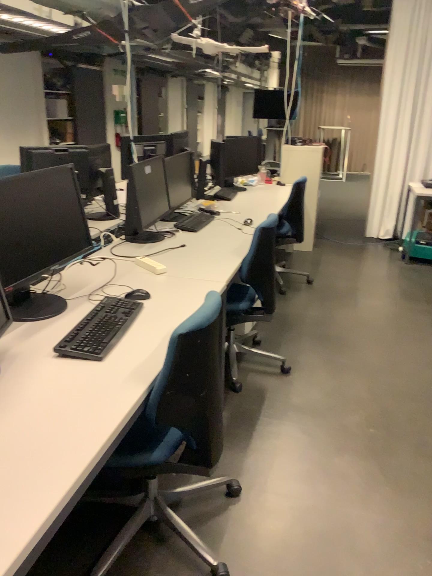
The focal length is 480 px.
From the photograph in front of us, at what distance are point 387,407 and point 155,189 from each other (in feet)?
6.10

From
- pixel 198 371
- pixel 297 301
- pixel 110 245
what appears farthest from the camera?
pixel 297 301

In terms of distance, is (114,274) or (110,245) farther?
(110,245)

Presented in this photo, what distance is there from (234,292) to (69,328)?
1.11 meters

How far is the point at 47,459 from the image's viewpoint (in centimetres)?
108

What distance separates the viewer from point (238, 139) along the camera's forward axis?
15.3 ft

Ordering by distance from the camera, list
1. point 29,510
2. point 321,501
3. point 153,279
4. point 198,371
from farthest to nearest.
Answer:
point 153,279, point 321,501, point 198,371, point 29,510

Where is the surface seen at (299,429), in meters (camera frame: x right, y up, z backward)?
(0.42, -0.73, -2.35)

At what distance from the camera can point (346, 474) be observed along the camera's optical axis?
206cm

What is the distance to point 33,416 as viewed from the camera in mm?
1228

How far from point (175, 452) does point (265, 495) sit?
56 cm

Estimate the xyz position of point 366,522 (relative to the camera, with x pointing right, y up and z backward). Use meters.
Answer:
(0.58, -0.92, -1.83)

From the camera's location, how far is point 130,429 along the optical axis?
141cm

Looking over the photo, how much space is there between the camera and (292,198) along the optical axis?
4.22 meters

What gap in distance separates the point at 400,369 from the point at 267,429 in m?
1.07

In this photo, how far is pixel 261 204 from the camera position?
12.5ft

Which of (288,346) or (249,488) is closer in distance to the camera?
(249,488)

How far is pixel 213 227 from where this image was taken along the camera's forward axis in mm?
3174

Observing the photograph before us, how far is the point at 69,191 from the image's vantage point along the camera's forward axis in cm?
190

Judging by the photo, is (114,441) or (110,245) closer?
(114,441)

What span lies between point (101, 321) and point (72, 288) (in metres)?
0.43

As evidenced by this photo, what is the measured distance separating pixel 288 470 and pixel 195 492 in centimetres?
43

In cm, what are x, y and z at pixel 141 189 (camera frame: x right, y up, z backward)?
(-45, 57, -293)
